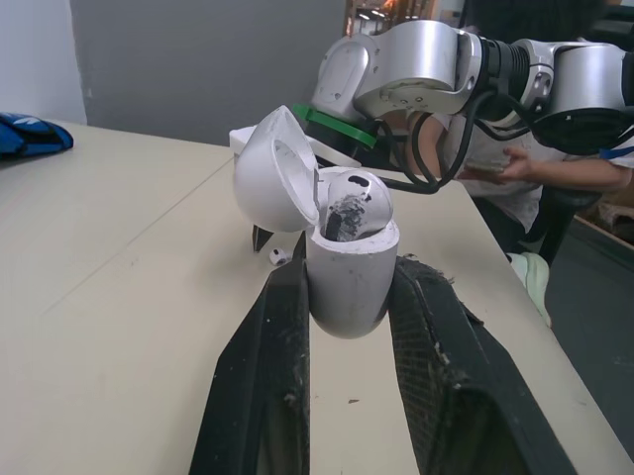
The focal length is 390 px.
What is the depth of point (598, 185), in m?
0.930
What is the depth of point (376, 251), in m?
0.076
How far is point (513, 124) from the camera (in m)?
0.311
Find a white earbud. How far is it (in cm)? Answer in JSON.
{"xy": [360, 200], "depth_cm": 8.0}
